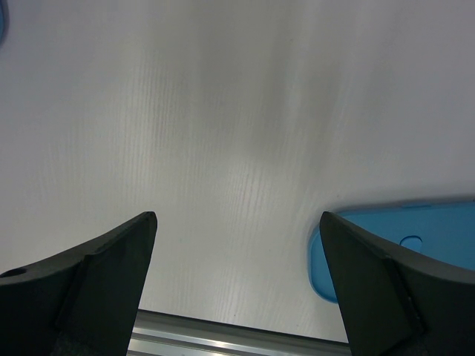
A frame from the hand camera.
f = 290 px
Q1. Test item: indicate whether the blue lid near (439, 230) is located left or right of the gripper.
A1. right

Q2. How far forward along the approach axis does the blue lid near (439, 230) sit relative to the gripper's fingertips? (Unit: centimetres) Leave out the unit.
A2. 5.0

